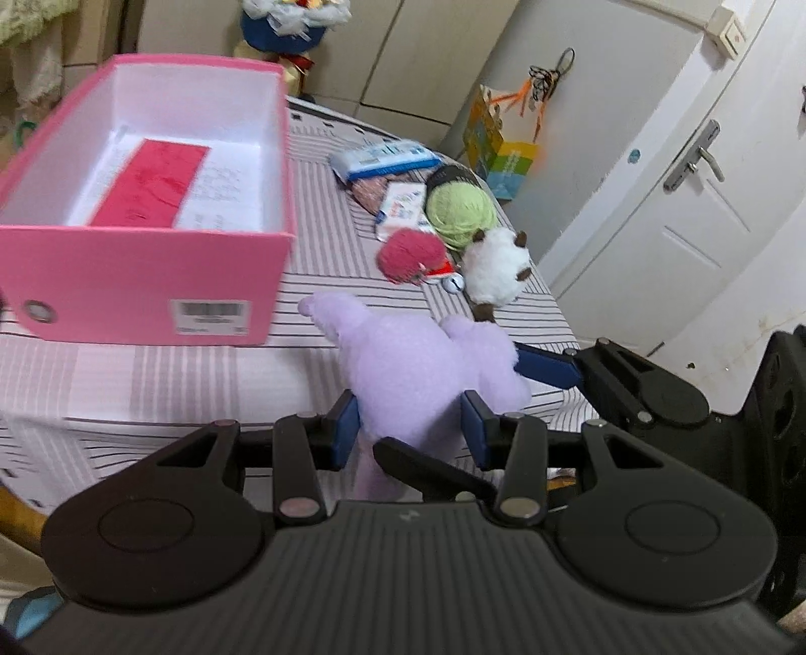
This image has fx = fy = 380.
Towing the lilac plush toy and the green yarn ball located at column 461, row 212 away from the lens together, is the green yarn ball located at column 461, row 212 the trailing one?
no
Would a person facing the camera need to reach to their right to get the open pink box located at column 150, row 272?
yes
